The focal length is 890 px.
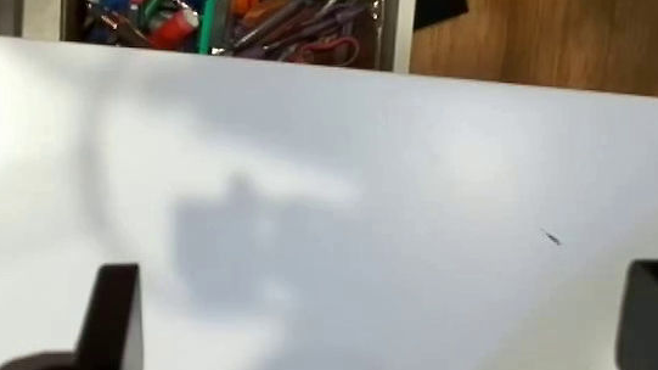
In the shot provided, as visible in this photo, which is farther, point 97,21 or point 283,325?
point 97,21

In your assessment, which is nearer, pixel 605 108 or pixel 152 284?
pixel 152 284

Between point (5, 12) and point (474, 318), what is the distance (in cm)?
40.9

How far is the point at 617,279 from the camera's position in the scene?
1.336ft

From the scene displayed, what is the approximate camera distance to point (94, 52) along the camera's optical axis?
1.154 feet

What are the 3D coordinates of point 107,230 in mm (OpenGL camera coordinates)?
(-91, -19, -356)

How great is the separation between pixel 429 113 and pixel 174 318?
13.7 centimetres

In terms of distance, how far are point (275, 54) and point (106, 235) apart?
368 millimetres

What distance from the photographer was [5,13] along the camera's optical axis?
2.022 ft

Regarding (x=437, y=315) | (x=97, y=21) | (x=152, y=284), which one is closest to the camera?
(x=152, y=284)

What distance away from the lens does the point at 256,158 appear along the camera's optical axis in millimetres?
369

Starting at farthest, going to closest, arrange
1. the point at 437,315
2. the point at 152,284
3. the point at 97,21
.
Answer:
the point at 97,21 → the point at 437,315 → the point at 152,284

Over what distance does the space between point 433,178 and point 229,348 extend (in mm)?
112

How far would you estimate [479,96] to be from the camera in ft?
1.27

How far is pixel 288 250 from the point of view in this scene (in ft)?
1.23

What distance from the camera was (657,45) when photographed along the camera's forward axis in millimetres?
1235

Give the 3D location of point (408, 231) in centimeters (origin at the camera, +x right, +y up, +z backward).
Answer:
(3.2, -2.0, -38.5)

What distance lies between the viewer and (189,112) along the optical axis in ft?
1.19

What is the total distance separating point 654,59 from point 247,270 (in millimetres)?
998

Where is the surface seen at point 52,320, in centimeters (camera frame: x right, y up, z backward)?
(-11.3, -5.5, -35.2)

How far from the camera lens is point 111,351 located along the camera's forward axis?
124mm

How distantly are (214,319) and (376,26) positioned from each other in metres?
0.39
